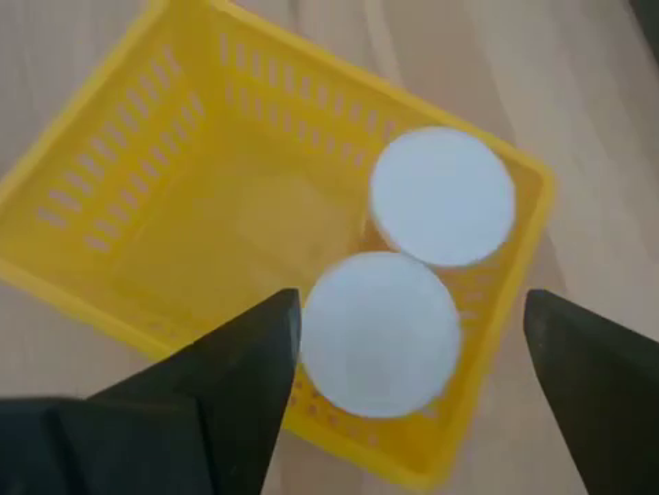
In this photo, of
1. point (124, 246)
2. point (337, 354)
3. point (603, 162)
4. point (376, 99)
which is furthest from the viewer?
point (603, 162)

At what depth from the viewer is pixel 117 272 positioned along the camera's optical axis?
0.184 metres

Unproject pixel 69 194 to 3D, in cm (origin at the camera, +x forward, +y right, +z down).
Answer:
(15.2, -8.5, -1.7)

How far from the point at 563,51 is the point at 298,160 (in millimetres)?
159

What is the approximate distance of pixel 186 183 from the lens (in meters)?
0.196

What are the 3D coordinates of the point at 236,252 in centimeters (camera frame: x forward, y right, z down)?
(18.9, -3.8, 0.2)

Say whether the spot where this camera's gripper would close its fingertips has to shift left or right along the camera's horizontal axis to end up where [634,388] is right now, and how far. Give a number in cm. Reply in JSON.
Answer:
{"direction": "right", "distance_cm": 2.8}

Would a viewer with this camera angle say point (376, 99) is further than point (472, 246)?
Yes

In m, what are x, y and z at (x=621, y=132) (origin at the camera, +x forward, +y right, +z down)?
(0.217, 0.152, -0.060)

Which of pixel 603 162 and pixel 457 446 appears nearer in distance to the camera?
pixel 457 446

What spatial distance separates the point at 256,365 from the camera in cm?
8.2

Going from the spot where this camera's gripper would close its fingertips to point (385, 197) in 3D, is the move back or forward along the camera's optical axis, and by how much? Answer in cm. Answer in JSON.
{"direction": "forward", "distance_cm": 2.0}

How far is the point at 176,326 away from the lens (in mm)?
160

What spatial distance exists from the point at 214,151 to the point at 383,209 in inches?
4.12

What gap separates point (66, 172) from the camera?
14.8 centimetres

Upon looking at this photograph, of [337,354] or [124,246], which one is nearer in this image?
[337,354]

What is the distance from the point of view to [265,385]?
88 mm

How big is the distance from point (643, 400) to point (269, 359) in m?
0.065

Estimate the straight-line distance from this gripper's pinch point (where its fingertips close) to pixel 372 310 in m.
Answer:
0.013

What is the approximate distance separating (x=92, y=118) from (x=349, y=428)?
12.7 cm

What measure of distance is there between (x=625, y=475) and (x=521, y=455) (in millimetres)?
118

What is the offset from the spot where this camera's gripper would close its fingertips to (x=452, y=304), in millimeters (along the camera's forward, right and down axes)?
(11, 14, -3)

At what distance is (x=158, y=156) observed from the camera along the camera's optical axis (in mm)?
182

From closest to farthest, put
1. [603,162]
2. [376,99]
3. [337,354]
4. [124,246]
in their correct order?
[337,354]
[376,99]
[124,246]
[603,162]

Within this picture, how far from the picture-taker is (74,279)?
14.8cm

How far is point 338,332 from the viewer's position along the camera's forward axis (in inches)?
4.56

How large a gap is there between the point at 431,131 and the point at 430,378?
0.074 meters
